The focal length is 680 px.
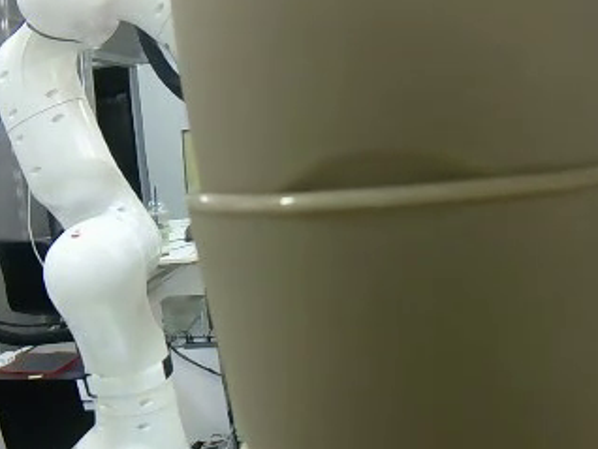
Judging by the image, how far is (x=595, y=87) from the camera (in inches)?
3.07

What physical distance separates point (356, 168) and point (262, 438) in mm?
48

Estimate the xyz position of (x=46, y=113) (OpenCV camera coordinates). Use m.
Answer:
(-0.304, -0.133, 0.760)

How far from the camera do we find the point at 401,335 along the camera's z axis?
83 millimetres

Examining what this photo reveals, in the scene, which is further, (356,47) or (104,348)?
(104,348)

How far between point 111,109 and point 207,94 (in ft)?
19.898

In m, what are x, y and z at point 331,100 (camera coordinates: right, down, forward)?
(0.004, -0.015, 0.080)

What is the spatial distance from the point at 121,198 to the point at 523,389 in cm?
76.7

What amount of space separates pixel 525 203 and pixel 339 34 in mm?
30

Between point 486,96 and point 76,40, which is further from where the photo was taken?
point 76,40

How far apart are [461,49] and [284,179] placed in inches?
1.07

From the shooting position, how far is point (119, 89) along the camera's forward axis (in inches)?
227.65

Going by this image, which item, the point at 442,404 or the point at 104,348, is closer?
the point at 442,404

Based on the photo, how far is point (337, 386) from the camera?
0.089 meters

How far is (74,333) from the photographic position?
0.767m

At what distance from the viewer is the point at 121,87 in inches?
227.41

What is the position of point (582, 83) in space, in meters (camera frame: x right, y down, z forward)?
(0.035, -0.018, 0.077)

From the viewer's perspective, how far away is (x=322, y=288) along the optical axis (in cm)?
8.5

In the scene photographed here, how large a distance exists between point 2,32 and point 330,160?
16.010ft

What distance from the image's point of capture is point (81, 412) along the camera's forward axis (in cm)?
211.7

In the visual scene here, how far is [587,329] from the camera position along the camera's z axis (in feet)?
0.274
